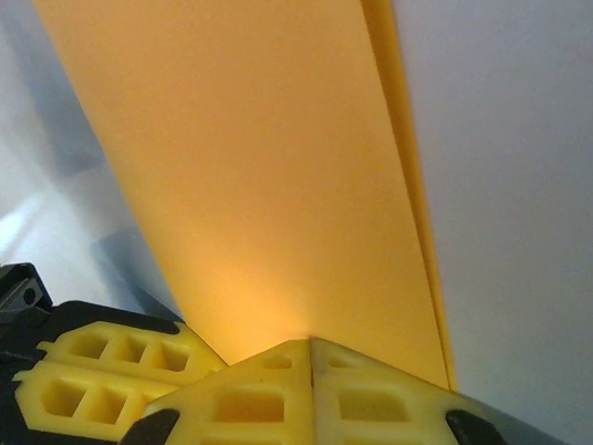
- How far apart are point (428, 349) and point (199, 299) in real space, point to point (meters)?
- 0.079 m
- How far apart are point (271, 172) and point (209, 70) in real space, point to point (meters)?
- 0.021 m
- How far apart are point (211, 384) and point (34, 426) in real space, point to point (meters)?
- 0.065 m
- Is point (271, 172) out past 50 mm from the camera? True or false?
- true
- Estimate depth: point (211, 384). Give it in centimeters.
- 7.3 cm
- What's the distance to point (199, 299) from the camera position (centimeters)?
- 13.1 cm
